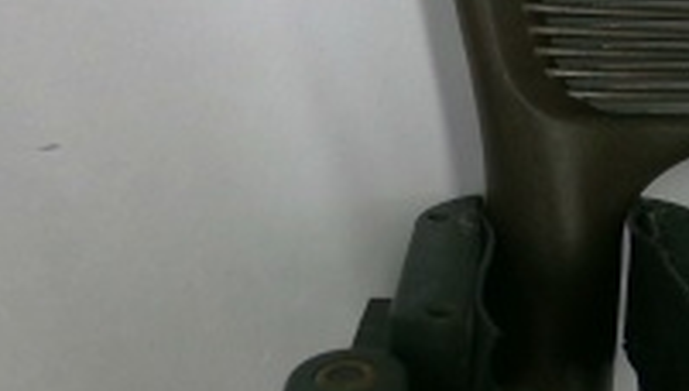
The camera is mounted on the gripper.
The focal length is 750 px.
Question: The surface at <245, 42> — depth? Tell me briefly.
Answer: The z-distance from the camera to the surface at <245, 42> is 10.1 centimetres.

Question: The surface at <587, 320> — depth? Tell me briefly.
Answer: The z-distance from the camera to the surface at <587, 320> is 8.4 centimetres.

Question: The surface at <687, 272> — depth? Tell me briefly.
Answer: The z-distance from the camera to the surface at <687, 272> is 7.1 centimetres.

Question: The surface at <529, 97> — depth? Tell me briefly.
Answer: The z-distance from the camera to the surface at <529, 97> is 8.0 centimetres.

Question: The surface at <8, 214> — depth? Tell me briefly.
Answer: The z-distance from the camera to the surface at <8, 214> is 10.8 centimetres.

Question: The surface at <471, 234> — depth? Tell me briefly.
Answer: The z-distance from the camera to the surface at <471, 234> is 8.2 centimetres.

